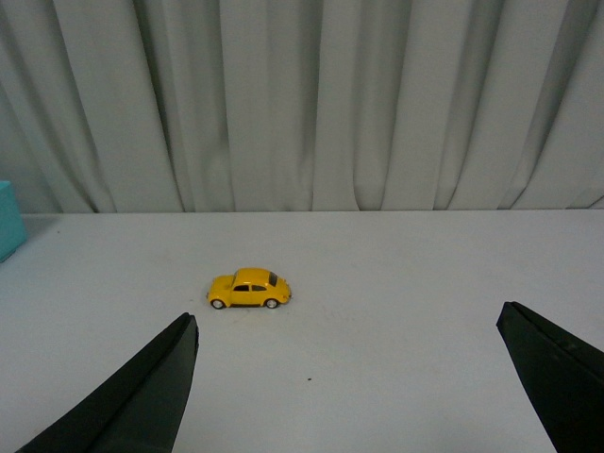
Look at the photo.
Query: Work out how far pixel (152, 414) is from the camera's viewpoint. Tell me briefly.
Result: I'd say 7.7 cm.
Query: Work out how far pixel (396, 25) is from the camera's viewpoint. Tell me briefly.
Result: I'd say 51.2 cm.
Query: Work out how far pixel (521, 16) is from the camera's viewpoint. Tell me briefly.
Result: I'd say 48.9 cm.
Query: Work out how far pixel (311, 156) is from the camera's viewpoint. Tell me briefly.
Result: I'd say 61.1 cm.
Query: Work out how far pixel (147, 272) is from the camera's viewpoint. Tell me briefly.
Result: I'd say 55.5 cm.
